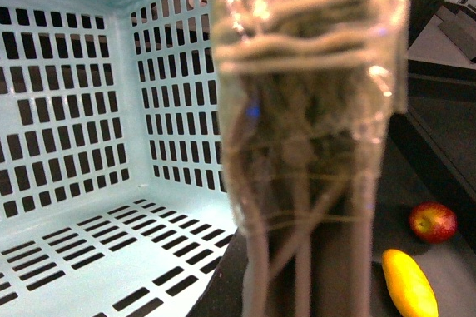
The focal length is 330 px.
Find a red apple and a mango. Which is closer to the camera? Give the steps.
Red apple: at (431, 221), depth ≈ 64.6 cm
Mango: at (410, 287), depth ≈ 49.7 cm
Compare the depths: 49.7 < 64.6
Closer: mango
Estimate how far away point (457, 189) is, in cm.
73.2
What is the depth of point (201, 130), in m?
0.317
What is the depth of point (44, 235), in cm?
30.1
